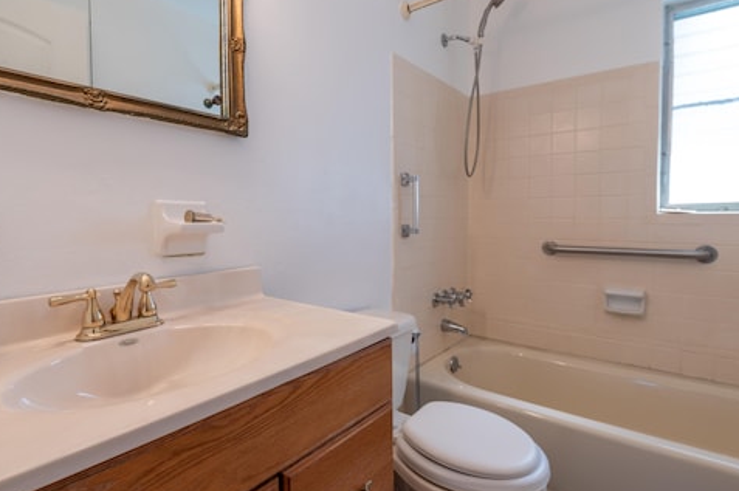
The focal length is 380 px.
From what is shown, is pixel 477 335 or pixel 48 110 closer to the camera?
pixel 48 110

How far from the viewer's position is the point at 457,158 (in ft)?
7.02

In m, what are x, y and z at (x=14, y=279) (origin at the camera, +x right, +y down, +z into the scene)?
(-0.64, 0.06, 0.65)

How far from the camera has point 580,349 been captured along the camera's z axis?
2014mm

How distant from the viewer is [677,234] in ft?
5.85

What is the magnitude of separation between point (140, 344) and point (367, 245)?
904 mm

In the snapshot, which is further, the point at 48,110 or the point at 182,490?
the point at 48,110

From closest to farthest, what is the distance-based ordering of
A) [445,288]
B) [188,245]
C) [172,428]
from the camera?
[172,428] → [188,245] → [445,288]

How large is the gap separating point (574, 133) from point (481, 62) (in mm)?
662

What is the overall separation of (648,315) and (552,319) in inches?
16.0

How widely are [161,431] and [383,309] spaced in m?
1.22

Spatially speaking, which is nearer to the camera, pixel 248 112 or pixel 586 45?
pixel 248 112

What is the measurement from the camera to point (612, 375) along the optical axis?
1840 mm

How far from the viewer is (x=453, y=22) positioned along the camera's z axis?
203 cm

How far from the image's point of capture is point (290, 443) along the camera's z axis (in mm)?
555

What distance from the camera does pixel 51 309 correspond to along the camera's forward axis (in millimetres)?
683

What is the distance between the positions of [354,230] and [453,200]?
35.9 inches

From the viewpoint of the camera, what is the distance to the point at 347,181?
1.37 meters

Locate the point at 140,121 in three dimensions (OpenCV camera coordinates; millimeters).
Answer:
(-515, -278, 812)

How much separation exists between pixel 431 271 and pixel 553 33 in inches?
55.4

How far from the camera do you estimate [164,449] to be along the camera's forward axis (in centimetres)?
41

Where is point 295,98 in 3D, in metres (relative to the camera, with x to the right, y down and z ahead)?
(-0.24, -0.46, 1.16)

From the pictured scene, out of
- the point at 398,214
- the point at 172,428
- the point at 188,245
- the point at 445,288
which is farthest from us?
the point at 445,288
